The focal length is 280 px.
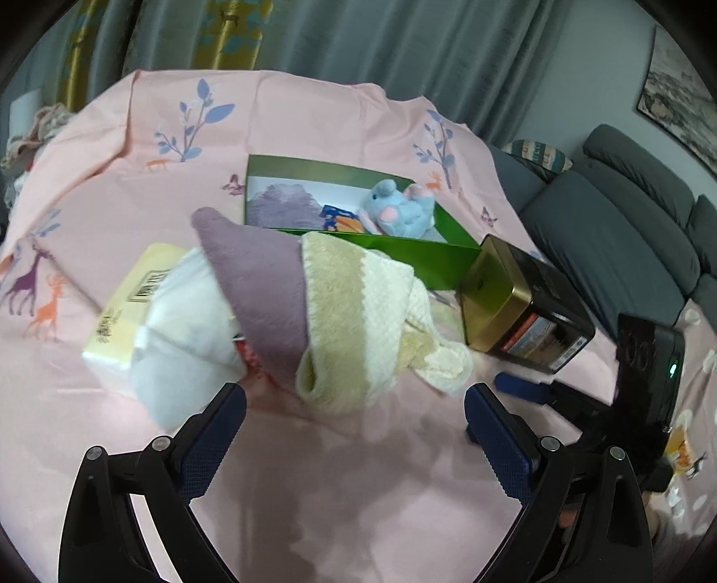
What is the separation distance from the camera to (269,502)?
0.424 ft

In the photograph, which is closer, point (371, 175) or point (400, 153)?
point (371, 175)

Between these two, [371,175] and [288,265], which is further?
[371,175]

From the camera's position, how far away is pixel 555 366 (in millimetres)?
270

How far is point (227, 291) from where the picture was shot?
5.40 inches

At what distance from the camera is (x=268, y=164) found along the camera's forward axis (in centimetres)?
33.2

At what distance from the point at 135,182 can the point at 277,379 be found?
423 millimetres

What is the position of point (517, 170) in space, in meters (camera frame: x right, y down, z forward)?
(0.615, -0.517, 0.830)

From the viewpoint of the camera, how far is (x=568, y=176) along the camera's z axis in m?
0.71

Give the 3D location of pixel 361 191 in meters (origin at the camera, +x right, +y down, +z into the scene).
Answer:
(0.009, -0.183, 0.413)

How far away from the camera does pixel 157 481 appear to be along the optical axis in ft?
0.15

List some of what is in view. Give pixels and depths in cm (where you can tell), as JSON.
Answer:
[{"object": "green box", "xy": [403, 256]}, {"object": "small blue-orange carton", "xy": [341, 218], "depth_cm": 32.7}, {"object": "grey sofa", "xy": [628, 224]}, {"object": "white cloth", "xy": [184, 341], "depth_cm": 13.7}, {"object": "blue plush toy", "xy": [399, 209], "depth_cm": 34.5}, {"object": "yellow tissue pack", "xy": [130, 305], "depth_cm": 13.3}]

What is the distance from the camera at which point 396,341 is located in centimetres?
20.6

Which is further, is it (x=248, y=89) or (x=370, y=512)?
(x=248, y=89)

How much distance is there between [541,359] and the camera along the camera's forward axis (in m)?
0.27

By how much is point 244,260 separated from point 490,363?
261 mm

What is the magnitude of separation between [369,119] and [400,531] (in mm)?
693

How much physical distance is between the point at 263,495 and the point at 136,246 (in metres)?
0.28
